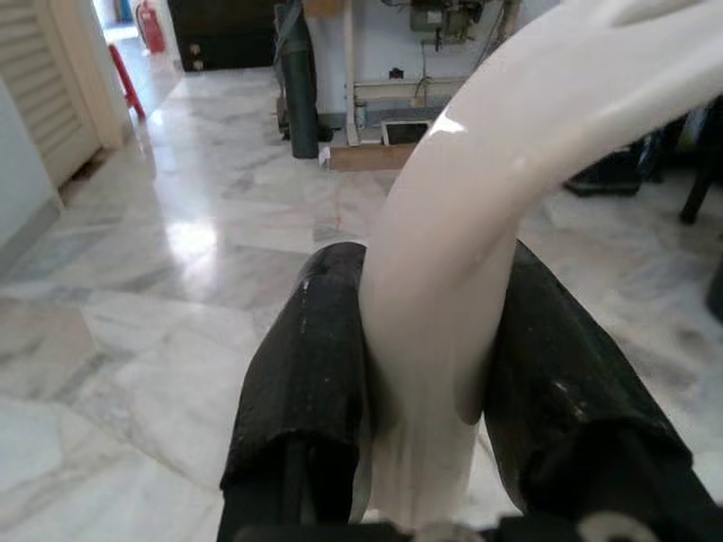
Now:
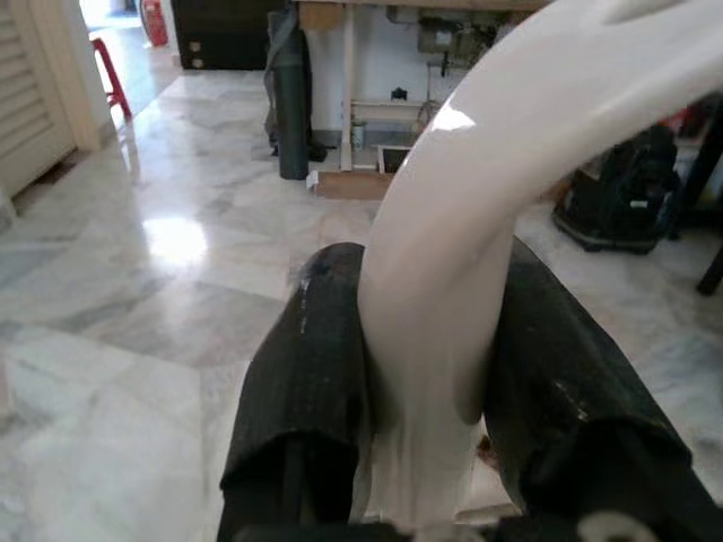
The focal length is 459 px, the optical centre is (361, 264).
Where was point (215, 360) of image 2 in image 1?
[263, 303]
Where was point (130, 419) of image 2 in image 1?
[200, 350]
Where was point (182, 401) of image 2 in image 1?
[241, 334]
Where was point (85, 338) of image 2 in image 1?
[148, 295]
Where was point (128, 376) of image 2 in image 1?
[191, 320]
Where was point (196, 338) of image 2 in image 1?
[243, 288]
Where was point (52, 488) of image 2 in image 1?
[148, 402]
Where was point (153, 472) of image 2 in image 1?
[227, 386]
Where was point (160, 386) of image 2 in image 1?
[221, 325]
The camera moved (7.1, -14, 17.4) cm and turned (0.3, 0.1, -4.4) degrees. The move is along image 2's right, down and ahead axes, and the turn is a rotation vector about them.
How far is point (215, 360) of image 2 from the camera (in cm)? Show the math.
In image 1: (263, 303)
Lens distortion: small
With the camera's turn undone = (263, 303) rotated by (-0.3, -0.1, 4.4) degrees = (259, 298)
Shift in y = 298 − 360 = -62 px
Pixels from centre = 298 − 264 = 34 px
Depth = (focal length × move down − pixels from centre × move ahead) ÷ shift = (459 × (-14) − 34 × 17.4) ÷ (-62) = (-6426 − 591.6) ÷ (-62) = -7017.6 ÷ (-62) = 113.2 cm
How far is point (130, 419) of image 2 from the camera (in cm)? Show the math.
In image 1: (200, 350)
Lens distortion: small
With the camera's turn undone = (200, 350) rotated by (-0.3, -0.1, 4.4) degrees = (193, 340)
Shift in y = 340 − 419 = -79 px
Pixels from centre = 340 − 264 = 76 px
Depth = (focal length × move down − pixels from centre × move ahead) ÷ shift = (459 × (-14) − 76 × 17.4) ÷ (-79) = (-6426 − 1322.4) ÷ (-79) = -7748.4 ÷ (-79) = 98.1 cm
